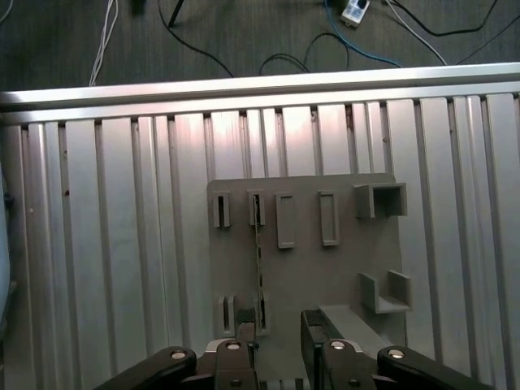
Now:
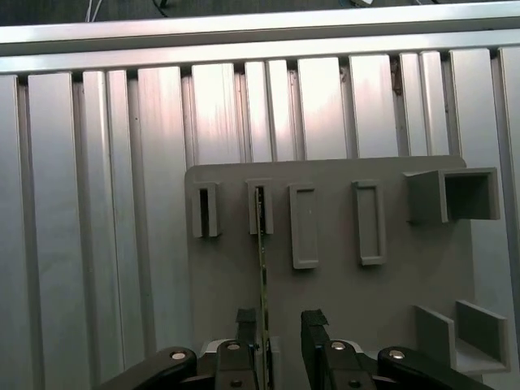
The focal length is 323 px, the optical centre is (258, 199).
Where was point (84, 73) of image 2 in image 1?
[139, 118]
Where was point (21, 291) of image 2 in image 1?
[98, 263]
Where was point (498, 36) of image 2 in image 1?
[419, 91]
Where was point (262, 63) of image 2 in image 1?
[258, 110]
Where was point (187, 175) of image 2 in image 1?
[208, 186]
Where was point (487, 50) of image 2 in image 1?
[411, 101]
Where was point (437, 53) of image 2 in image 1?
[377, 103]
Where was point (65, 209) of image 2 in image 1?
[127, 209]
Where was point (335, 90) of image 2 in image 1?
[307, 127]
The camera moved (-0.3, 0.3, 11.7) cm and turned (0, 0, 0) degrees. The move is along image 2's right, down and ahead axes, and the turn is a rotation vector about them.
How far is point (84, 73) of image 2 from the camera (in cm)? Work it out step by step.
In image 1: (139, 118)
Lens distortion: small
With the camera's turn undone = (139, 118) rotated by (0, 0, 0) degrees = (139, 118)
Parallax in x = 139 - 84 = 55 px
Pixels from centre = 139 - 258 = -119 px
Depth = (focal length × move right - pixels from centre × move ahead) / parallax = (323 × (-0.3) - (-119) × 11.7) / 55 = (-96.9 - (-1392.3)) / 55 = 1295.4 / 55 = 23.6 cm
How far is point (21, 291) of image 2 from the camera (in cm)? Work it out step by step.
In image 1: (98, 263)
Lens distortion: small
With the camera's turn undone = (98, 263) rotated by (0, 0, 0) degrees = (98, 263)
Parallax in x = 98 - 21 = 77 px
Pixels from centre = 98 - 258 = -160 px
Depth = (focal length × move right - pixels from centre × move ahead) / parallax = (323 × (-0.3) - (-160) × 11.7) / 77 = (-96.9 - (-1872)) / 77 = 1775.1 / 77 = 23.1 cm
